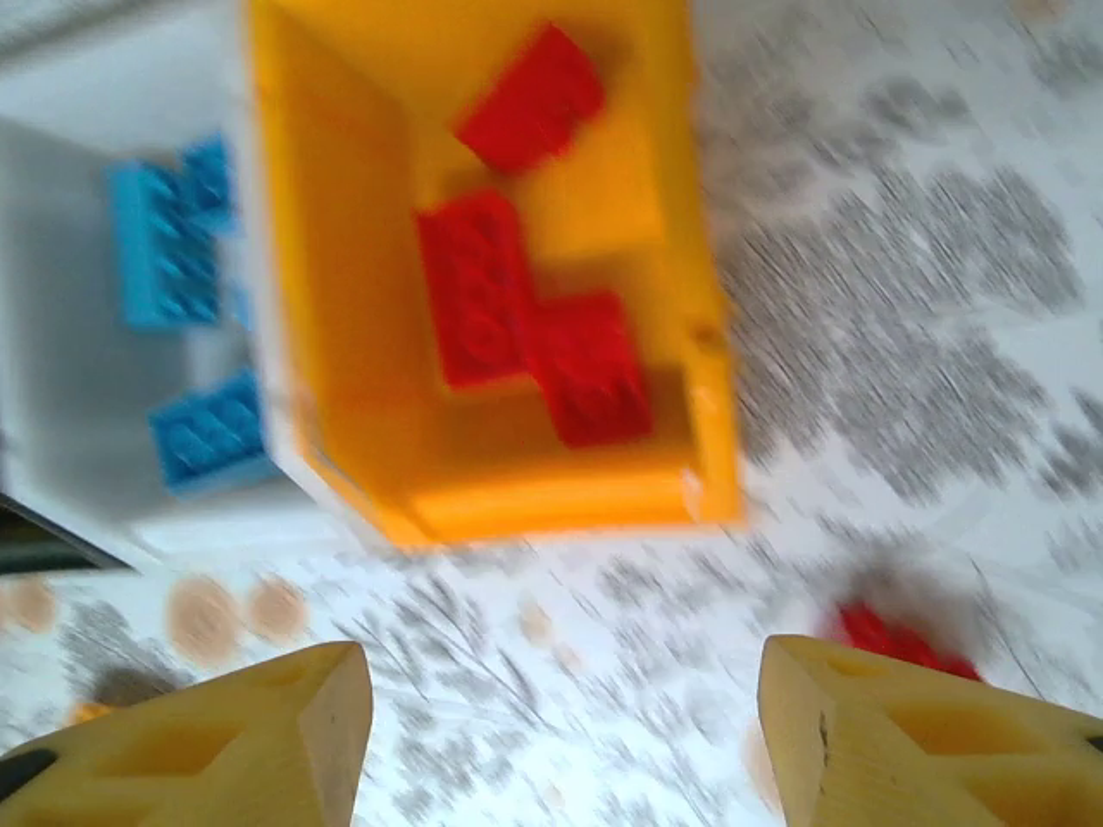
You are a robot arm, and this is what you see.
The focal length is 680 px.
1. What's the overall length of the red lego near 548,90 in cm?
4.8
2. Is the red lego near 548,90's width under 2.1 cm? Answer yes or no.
no
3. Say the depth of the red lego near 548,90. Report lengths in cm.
21.4
